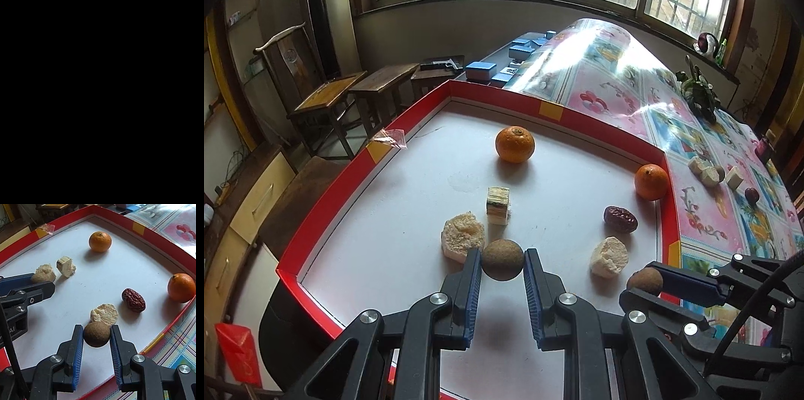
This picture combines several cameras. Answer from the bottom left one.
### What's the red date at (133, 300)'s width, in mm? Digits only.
19

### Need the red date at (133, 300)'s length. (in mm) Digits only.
30

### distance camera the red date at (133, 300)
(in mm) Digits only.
155

